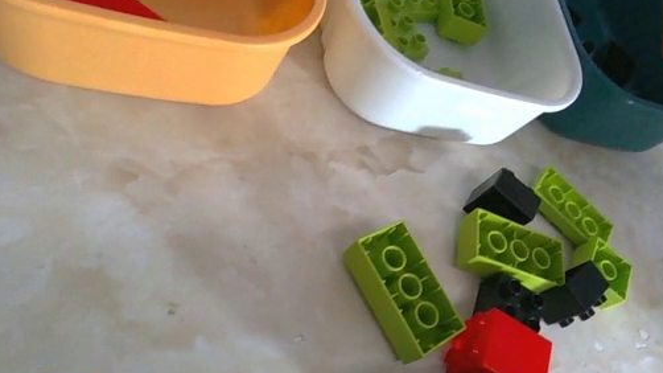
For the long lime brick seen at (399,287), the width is 4 cm.
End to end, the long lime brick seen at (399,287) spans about 7 cm.
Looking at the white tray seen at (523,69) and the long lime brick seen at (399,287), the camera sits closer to the long lime brick.
